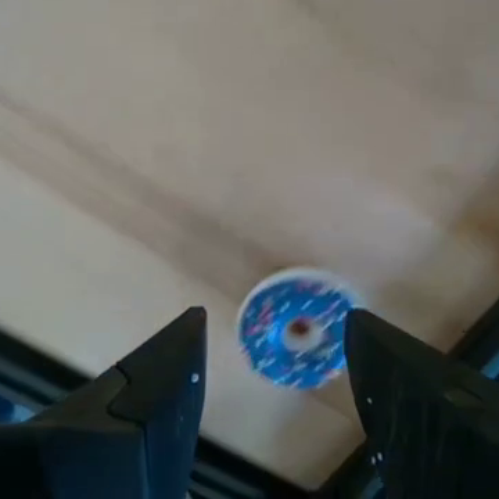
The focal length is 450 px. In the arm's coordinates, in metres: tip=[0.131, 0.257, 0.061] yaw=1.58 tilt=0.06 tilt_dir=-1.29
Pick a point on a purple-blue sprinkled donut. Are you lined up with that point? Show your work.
Purple-blue sprinkled donut: at (300, 333)
Where the gripper would land: (278, 221)
Offset right in the picture ≈ 0.012 m
Offset up in the picture ≈ -0.050 m
Picture right, in the arm's axes = (cos(yaw), sin(yaw)) = (cos(1.58), sin(1.58)) = (-0.009, 1.000)
Picture up, in the arm's axes = (-sin(yaw), cos(yaw)) = (-1.000, -0.009)
Move = offset right * picture right + offset up * picture up = 0.012 * (-0.009, 1.000) + (-0.050) * (-1.000, -0.009) = (0.050, 0.012) m
Goal = tip + move = (0.131, 0.257) + (0.050, 0.012) = (0.181, 0.269) m
Length of the move = sqrt(0.050^2 + 0.012^2) = 0.051 m
Lined up (within 0.02 m)? 0.051 >= 0.02, so no
